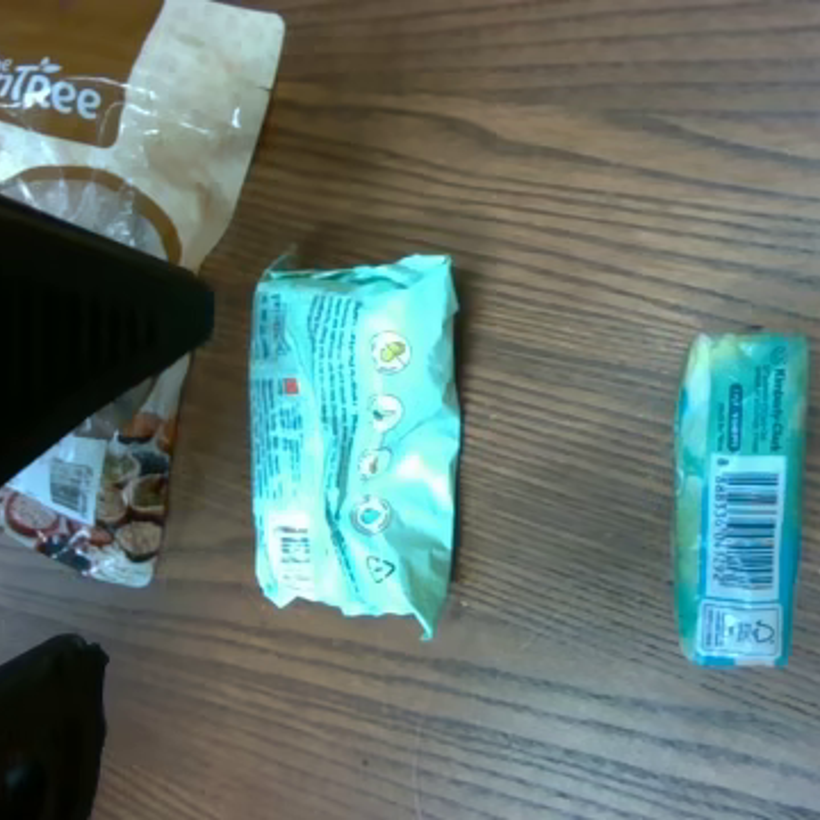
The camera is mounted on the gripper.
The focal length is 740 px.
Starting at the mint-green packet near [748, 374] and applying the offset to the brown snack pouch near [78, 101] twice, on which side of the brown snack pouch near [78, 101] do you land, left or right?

left

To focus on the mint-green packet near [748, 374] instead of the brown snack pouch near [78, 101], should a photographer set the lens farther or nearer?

nearer

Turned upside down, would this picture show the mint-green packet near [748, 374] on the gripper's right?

no

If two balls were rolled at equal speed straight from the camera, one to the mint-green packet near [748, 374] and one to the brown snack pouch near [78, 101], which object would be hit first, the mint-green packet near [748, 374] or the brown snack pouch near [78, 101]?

the mint-green packet

